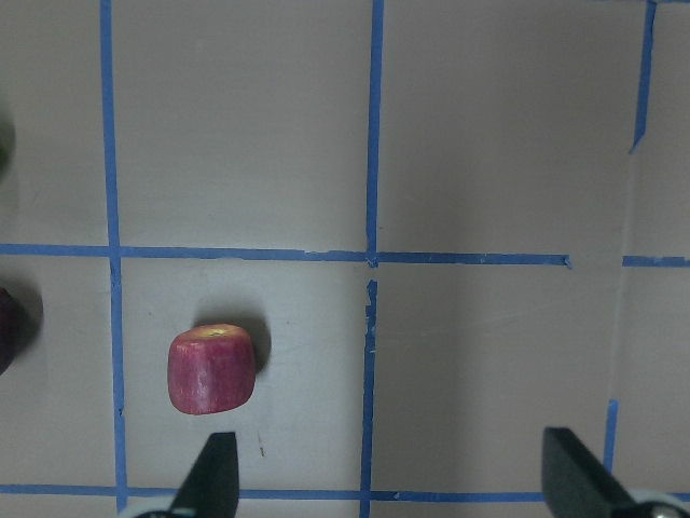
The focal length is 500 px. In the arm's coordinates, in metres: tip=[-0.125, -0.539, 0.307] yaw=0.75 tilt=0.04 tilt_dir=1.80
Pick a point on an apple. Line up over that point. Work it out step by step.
Apple: at (211, 371)
Going straight down, the gripper lands at: (356, 296)
Gap right in the image: about -0.122 m
Gap up in the image: about -0.050 m
Image right, in the arm's axes = (cos(yaw), sin(yaw)) = (cos(0.75), sin(0.75)) = (0.732, 0.682)
Image up, in the arm's axes = (-sin(yaw), cos(yaw)) = (-0.682, 0.732)
Move = gap right * image right + gap up * image up = -0.122 * (0.732, 0.682) + (-0.050) * (-0.682, 0.732) = (-0.055, -0.120) m
Target = tip + move = (-0.125, -0.539) + (-0.055, -0.120) = (-0.180, -0.659) m
Length of the move = sqrt((-0.055)^2 + (-0.120)^2) = 0.132 m
Lined up before the move (within 0.02 m)? 0.132 >= 0.02, so no
